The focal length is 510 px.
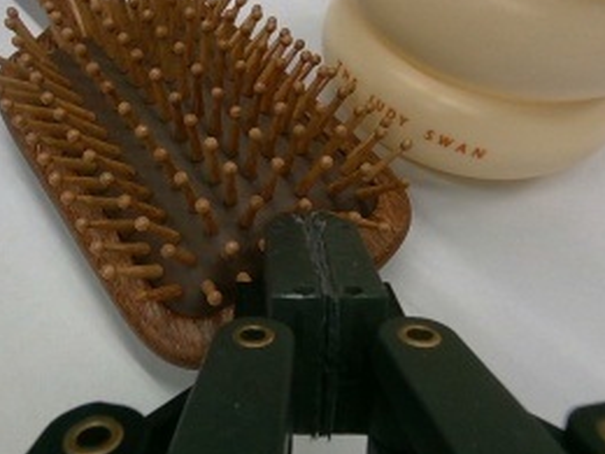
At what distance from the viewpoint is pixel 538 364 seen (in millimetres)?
136

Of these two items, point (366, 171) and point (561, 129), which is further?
point (561, 129)

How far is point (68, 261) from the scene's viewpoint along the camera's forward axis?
0.13 meters

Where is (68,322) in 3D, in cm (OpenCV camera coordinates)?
(-6.0, 2.4, 12.4)

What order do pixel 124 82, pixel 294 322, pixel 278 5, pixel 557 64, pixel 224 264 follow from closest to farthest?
pixel 294 322
pixel 224 264
pixel 557 64
pixel 124 82
pixel 278 5

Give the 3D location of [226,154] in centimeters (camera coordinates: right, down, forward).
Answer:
(-1.9, -1.8, 12.7)

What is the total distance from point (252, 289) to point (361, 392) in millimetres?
25

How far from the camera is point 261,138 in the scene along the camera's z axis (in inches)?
4.99

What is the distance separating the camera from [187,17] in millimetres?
157

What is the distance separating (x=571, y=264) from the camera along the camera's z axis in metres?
0.15

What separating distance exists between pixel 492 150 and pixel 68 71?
128 millimetres

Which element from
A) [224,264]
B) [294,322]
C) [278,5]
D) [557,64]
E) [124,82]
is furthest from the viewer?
[278,5]

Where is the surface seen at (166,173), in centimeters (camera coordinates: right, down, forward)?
(-3.2, -1.3, 11.7)

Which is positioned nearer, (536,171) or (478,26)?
(478,26)

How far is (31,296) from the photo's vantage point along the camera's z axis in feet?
0.41

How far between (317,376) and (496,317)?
8.2 centimetres

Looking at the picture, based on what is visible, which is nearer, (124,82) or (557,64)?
(557,64)

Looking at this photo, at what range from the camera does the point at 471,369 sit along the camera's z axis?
0.213 ft

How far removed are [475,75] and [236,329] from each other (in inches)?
3.76

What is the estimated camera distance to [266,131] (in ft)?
0.43

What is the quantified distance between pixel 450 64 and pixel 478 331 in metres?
0.07

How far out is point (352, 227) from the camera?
0.326 feet

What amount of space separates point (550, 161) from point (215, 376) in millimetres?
129
